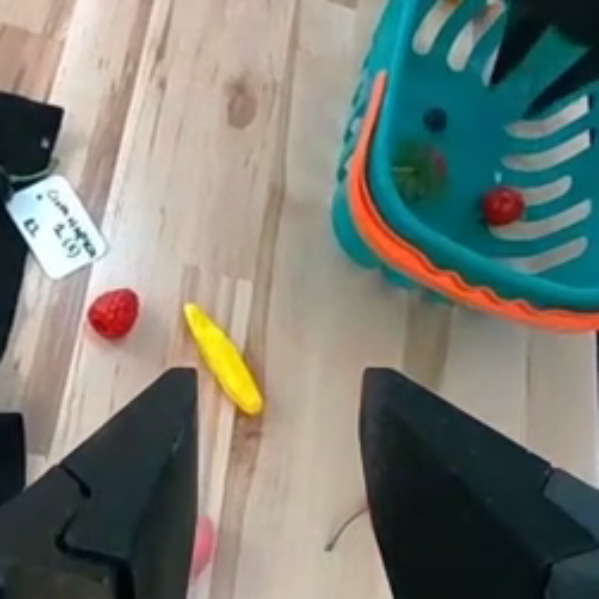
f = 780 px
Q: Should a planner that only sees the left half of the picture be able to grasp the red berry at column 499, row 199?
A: no
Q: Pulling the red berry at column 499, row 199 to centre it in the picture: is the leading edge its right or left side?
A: left
